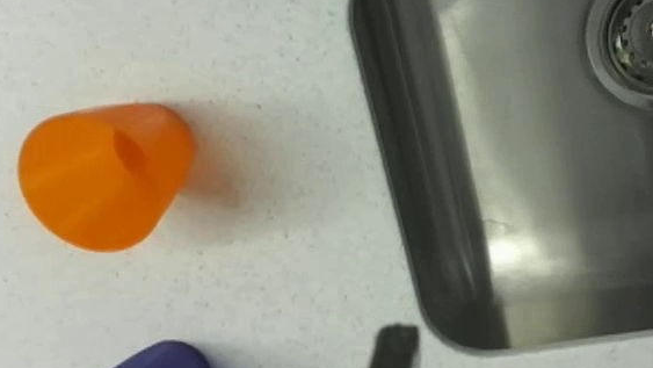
Checking the spot at x=401, y=92 against the spot at x=108, y=158, the farther from the camera turns out to be the spot at x=401, y=92.
From the viewpoint of this photo, the spot at x=274, y=301 is 577 millimeters away.
In camera coordinates, the sink at x=571, y=197 has a depth of 654 millimeters.
Going straight from the spot at x=274, y=301 to the spot at x=600, y=204 covers 267 millimeters.
The z-distance from the camera to the spot at x=599, y=268 is 653 millimeters.
